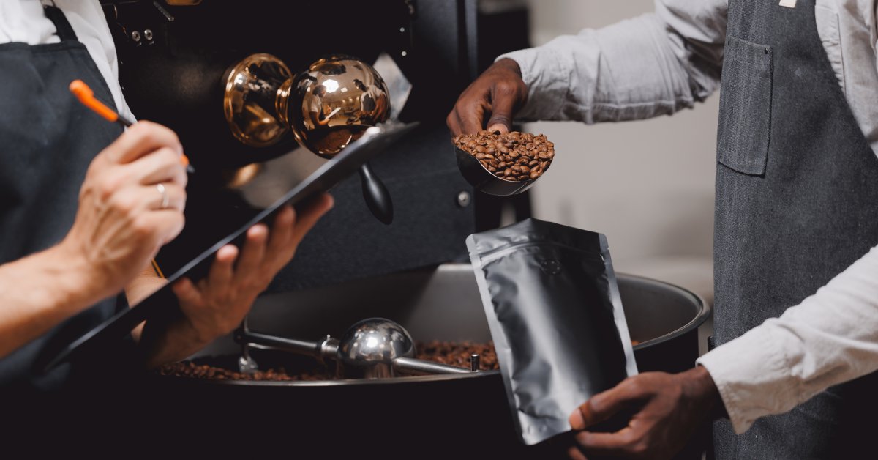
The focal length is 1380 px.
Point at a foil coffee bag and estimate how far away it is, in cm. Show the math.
Position in the image: (550, 319)
Edge pixels: (533, 219), (570, 428)
Span in the image = √((570 − 533)² + (428 − 219)²) = 212 px
Actual span ≈ 20.1 cm
Distance from the camera = focal length × actual span ÷ span in the image = 1380 × 20.1 ÷ 212 = 130.8 cm
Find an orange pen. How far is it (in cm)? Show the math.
Position in the image: (108, 112)
Edge pixels: (70, 84), (194, 171)
Span in the image = √((194 − 70)² + (171 − 84)²) = 151 px
Actual span ≈ 12.4 cm
Distance from the camera = focal length × actual span ÷ span in the image = 1380 × 12.4 ÷ 151 = 113.3 cm
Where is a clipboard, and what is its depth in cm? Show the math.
Position in the image: (203, 261)
Edge pixels: (42, 369), (416, 124)
Span in the image = √((416 − 42)² + (369 − 124)²) = 447 px
Actual span ≈ 37.0 cm
Distance from the camera = focal length × actual span ÷ span in the image = 1380 × 37.0 ÷ 447 = 114.2 cm
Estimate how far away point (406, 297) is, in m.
1.882
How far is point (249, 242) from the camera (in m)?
1.159
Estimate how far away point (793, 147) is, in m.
1.496
